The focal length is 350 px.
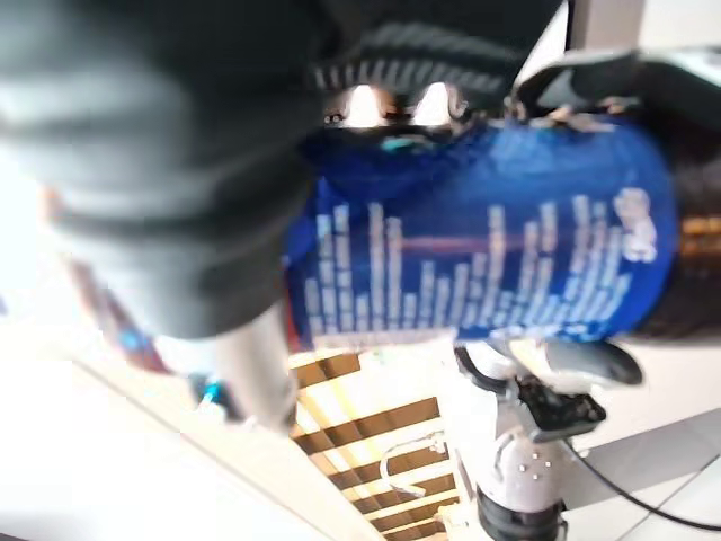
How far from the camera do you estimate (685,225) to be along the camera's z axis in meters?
0.079

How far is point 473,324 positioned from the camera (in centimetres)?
9.1

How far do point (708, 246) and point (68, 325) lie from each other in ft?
0.505

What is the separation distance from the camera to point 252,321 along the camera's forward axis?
75 mm

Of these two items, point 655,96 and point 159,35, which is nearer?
point 159,35

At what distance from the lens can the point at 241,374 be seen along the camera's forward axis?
8.5 centimetres

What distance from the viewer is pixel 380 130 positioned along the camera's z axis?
0.088 metres

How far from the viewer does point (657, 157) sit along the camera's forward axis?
0.262 feet

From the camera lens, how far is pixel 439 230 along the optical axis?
0.080m

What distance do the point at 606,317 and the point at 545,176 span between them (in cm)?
4.0

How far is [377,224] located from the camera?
7.9cm

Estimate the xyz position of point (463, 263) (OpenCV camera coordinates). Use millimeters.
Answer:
(28, -6, 82)

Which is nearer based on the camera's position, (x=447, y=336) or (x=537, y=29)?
(x=537, y=29)

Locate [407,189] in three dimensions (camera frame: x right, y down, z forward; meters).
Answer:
(0.014, -0.022, 0.080)

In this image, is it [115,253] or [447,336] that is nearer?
[115,253]

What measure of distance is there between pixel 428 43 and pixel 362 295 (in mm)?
52

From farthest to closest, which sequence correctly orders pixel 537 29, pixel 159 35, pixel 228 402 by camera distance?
pixel 228 402 > pixel 537 29 > pixel 159 35

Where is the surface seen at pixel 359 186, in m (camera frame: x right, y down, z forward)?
(0.004, -0.022, 0.078)

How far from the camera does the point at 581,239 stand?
80mm

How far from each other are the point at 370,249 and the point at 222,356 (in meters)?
0.041

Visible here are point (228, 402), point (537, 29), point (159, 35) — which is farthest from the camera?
point (228, 402)

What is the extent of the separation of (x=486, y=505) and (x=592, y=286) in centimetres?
31.7

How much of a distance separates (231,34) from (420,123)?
0.198ft
